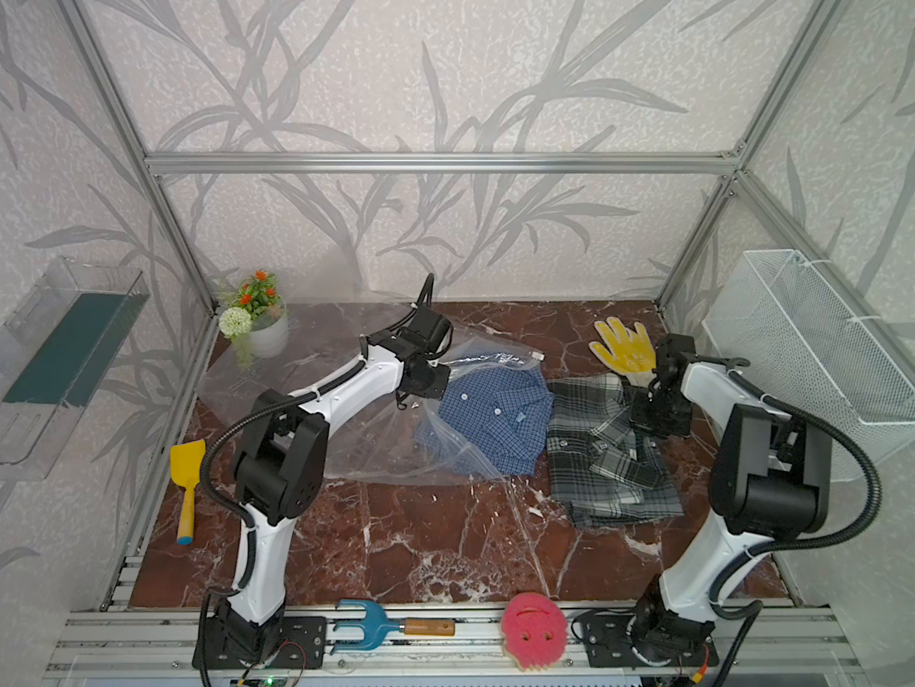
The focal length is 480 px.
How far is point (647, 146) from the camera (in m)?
0.962
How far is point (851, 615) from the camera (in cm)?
74.9
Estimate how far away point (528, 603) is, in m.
0.757
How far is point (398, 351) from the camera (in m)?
0.688
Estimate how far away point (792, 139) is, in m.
0.854
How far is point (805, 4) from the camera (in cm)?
77.1
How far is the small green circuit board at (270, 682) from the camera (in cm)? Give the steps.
Actual span ~ 8.3 cm
Opposite edges: (244, 682), (297, 682)
Apparent span = 297 - 244 = 53 px
Distance from the camera = focal length * actual span / apparent span = 480 * 8.3 / 53 = 75.2 cm
